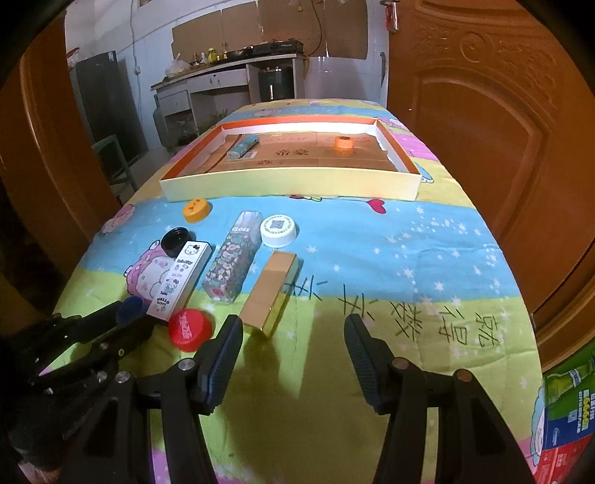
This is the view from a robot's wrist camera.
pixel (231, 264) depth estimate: 15.7 cm
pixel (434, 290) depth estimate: 15.0 cm
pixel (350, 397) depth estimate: 11.0 cm
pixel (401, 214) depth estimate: 21.0 cm
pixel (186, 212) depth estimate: 21.8 cm
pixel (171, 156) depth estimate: 184.7 cm
